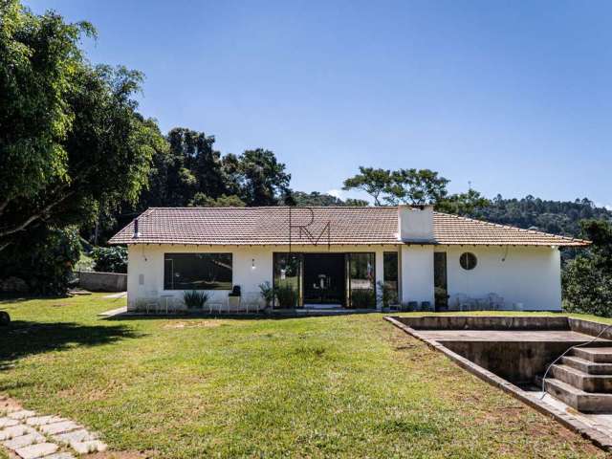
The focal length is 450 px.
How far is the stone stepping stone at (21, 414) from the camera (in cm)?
607.0
